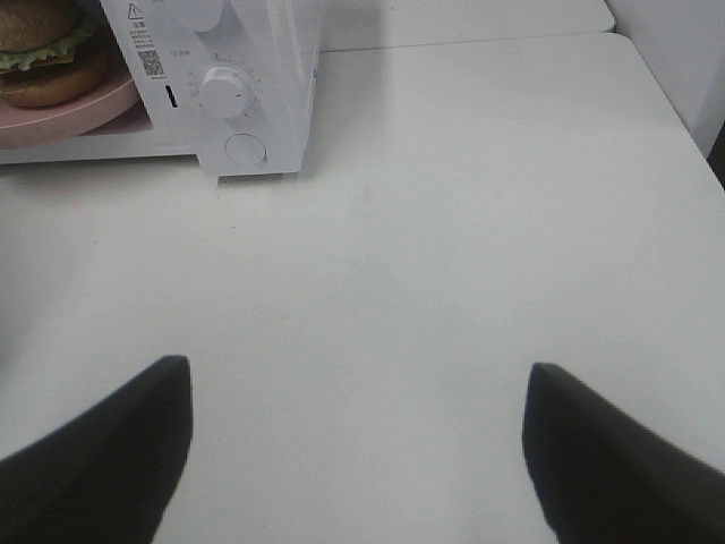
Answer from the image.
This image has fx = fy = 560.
The gripper's vertical error to the timer knob at (228, 95), expressed in its own frame, is 28mm up.
The lateral shift required before the jaws line up with the timer knob at (228, 95) is 96mm to the left.
The scene depth at the timer knob at (228, 95) is 437mm.
